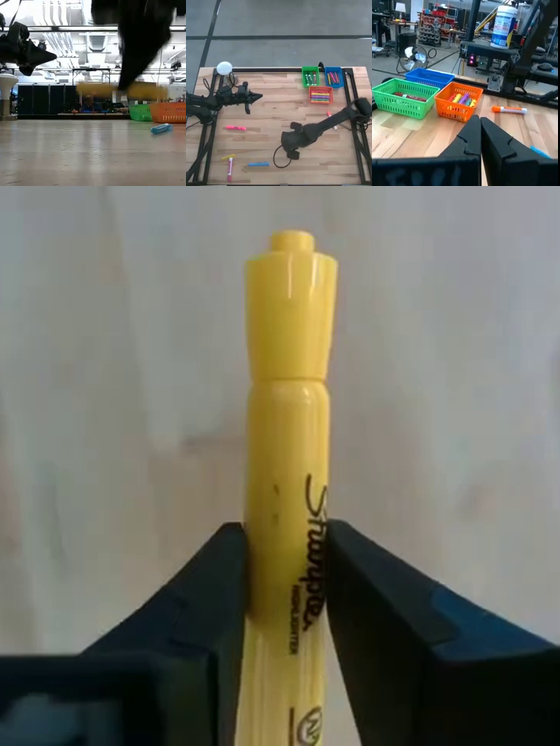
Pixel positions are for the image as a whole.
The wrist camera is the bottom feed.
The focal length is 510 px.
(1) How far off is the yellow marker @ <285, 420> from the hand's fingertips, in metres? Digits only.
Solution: 0.032
